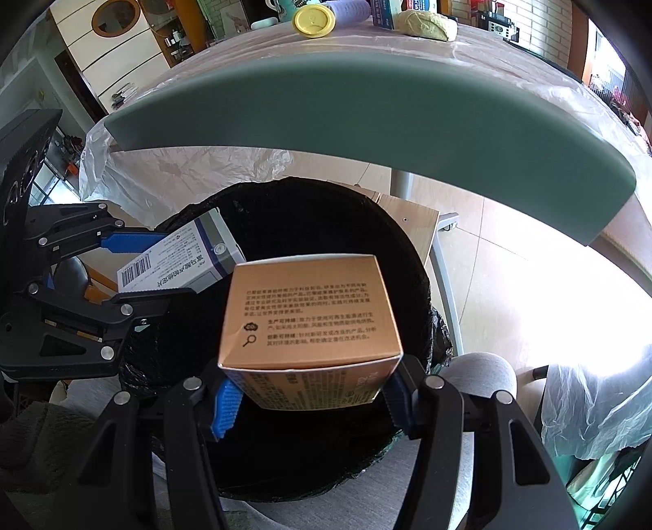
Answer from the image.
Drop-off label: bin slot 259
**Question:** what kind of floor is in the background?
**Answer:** Light-coloured floor tiles

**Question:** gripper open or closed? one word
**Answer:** Open

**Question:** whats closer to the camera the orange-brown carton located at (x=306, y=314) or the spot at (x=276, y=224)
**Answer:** orange-brown carton located at (x=306, y=314)

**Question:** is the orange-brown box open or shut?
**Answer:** The orange-brown box is shut.

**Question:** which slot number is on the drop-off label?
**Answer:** The drop-off label says slot 259.

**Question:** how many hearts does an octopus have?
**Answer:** An octopus has three hearts.

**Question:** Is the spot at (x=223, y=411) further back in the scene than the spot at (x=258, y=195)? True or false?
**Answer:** False.

